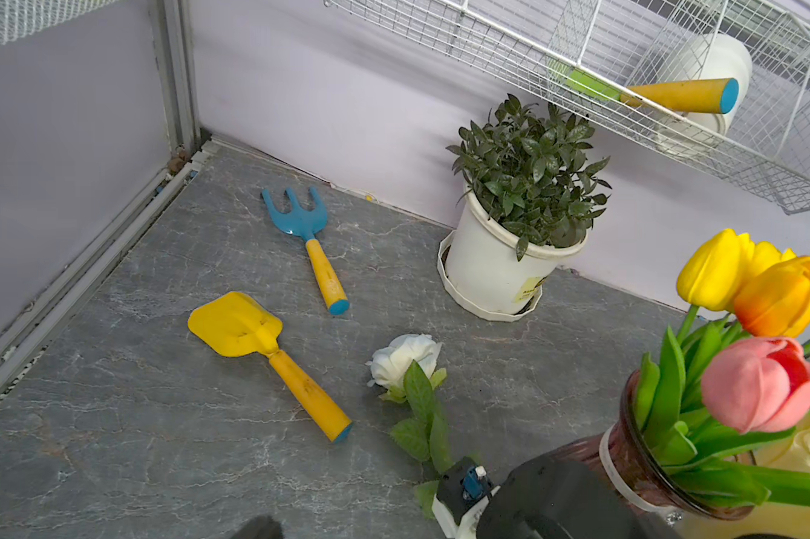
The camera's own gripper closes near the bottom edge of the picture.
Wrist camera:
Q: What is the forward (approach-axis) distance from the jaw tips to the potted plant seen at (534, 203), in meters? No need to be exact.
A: I'd say 0.41 meters.
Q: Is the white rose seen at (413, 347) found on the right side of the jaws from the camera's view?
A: no
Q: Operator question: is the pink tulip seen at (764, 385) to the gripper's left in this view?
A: no
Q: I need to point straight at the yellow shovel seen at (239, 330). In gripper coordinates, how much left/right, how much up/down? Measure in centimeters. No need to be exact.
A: Shift 21 centimeters left and 12 centimeters down.
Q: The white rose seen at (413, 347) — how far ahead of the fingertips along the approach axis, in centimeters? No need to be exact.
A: About 29 centimeters, forward only.
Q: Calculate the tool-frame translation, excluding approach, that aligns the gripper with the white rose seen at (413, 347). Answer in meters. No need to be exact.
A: Move the gripper 0.04 meters left and 0.14 meters down.
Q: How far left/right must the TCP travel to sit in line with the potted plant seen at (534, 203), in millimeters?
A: Roughly 101 millimeters right.
